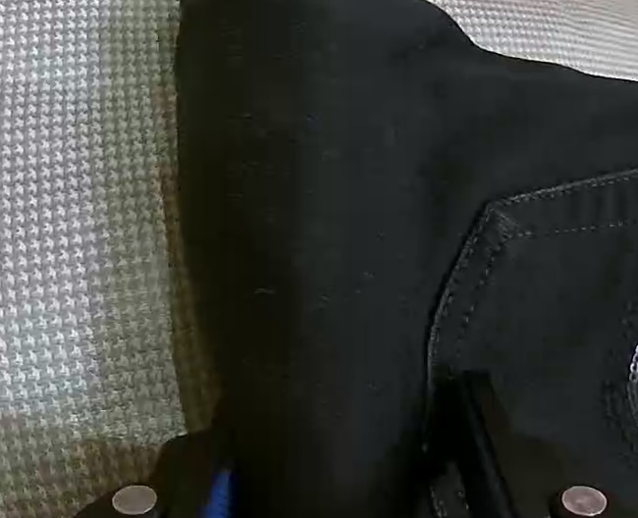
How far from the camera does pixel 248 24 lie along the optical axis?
0.378ft

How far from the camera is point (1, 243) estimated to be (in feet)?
0.389

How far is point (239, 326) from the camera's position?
0.109 meters

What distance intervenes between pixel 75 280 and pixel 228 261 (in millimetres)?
38

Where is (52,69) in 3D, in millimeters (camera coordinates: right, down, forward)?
(-66, -46, 133)

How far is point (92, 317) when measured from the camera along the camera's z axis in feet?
0.403

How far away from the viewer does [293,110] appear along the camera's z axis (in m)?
0.112

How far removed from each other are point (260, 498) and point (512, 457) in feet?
0.142

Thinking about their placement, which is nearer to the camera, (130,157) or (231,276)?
(231,276)

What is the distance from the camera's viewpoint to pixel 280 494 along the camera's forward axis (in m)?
0.099

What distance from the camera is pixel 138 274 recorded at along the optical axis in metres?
0.129

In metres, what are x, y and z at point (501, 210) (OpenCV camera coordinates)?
(0.040, -0.011, 0.129)

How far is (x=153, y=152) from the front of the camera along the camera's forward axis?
136mm

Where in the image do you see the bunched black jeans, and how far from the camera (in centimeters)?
(451,203), 12.6 centimeters

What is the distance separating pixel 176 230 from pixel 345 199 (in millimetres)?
43

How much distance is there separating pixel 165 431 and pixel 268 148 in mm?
61

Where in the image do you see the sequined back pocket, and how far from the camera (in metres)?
[628, 338], 0.132 metres

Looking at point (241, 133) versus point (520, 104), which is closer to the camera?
point (241, 133)
